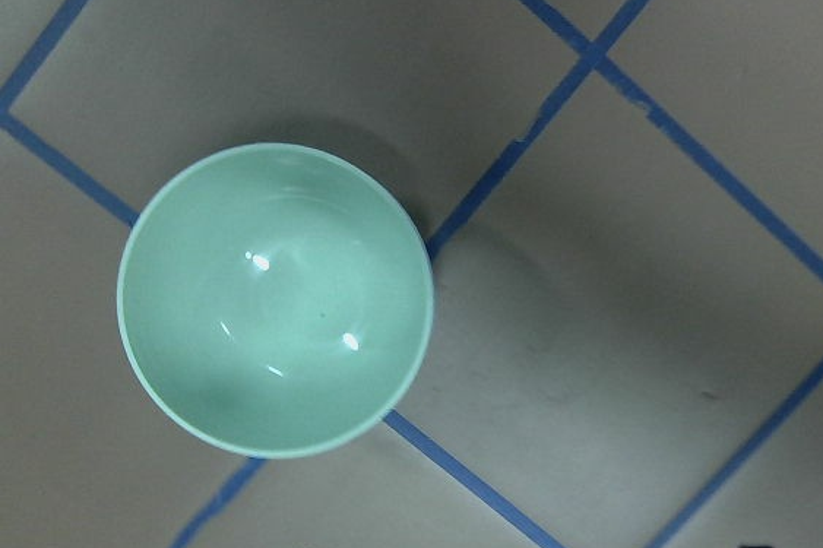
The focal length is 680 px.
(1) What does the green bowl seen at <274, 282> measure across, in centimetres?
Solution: 14.9 cm
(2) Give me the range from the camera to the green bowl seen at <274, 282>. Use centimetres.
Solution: 39.4 cm
